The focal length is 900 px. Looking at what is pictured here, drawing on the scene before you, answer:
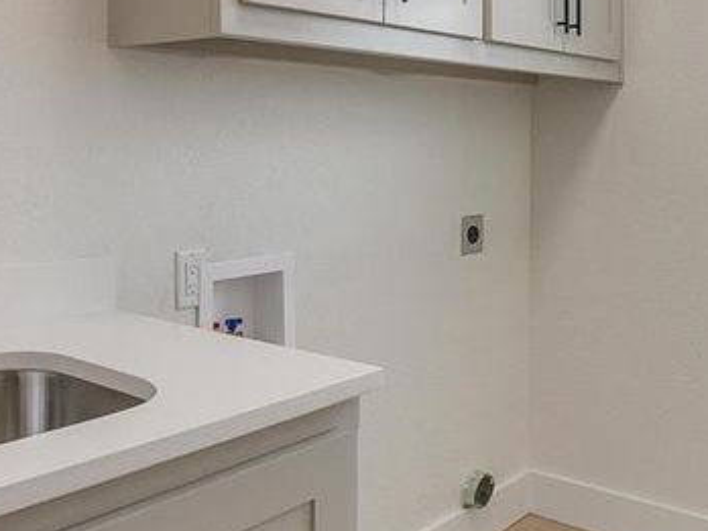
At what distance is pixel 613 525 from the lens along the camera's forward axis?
2.88 m

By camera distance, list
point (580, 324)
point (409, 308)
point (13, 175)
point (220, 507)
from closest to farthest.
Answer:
point (220, 507)
point (13, 175)
point (409, 308)
point (580, 324)

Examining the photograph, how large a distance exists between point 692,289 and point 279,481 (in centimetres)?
185

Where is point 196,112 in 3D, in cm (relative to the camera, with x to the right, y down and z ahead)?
(-32, -31, 179)

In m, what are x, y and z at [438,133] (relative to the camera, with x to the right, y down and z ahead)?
(0.23, -0.37, 2.47)

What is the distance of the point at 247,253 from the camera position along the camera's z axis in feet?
6.35

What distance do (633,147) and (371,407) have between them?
1123 millimetres

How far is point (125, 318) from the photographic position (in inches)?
61.5

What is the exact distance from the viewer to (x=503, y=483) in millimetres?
2905

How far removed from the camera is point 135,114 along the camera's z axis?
65.9 inches

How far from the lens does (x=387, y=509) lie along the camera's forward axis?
95.1 inches

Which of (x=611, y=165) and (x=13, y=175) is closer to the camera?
(x=13, y=175)

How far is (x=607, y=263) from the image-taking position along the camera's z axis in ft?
9.20

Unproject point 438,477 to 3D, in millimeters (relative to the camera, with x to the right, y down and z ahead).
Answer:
(225, 572, 2605)

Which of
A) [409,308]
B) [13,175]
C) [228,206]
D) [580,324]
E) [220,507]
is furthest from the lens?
[580,324]

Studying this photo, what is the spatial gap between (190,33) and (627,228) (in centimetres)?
171

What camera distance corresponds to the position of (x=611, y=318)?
2821 millimetres

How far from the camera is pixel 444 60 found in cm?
194

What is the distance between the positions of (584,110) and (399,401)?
3.55ft

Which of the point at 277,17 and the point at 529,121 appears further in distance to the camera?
the point at 529,121

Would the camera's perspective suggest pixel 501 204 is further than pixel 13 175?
Yes

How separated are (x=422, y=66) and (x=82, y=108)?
101cm

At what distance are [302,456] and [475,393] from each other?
160 centimetres
